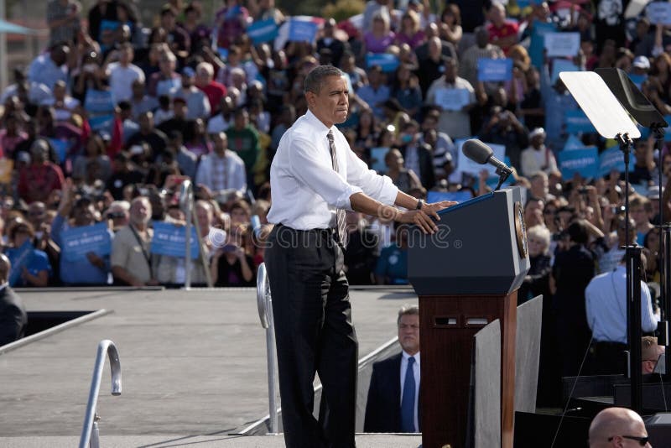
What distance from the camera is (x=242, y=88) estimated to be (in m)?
38.2

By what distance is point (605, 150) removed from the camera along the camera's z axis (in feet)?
104

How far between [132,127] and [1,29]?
17.7m

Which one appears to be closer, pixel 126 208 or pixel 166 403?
pixel 166 403

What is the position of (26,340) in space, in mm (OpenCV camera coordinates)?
(-2437, 916, 20375)

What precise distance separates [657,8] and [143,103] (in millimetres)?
7894

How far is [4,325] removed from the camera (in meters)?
21.2

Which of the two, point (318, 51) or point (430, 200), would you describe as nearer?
point (430, 200)

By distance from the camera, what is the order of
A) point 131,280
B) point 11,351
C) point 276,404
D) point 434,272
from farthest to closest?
point 131,280 → point 11,351 → point 276,404 → point 434,272

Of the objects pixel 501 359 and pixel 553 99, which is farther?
pixel 553 99

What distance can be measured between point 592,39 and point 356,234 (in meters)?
10.6

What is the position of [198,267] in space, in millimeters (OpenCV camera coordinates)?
(-1479, 466, 27875)

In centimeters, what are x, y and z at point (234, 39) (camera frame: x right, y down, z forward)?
(-161, -295, 4125)

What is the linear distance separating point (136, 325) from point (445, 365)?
36.0 ft

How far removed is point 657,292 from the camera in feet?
74.6

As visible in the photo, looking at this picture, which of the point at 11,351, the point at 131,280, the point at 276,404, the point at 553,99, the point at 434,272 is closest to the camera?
the point at 434,272

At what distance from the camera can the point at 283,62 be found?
3900 cm

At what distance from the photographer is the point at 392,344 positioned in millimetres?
19391

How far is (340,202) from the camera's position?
11.3m

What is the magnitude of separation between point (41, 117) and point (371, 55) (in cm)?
489

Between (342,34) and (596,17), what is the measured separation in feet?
14.1

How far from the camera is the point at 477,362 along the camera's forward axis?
970 centimetres

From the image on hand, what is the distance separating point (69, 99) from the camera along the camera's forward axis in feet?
128
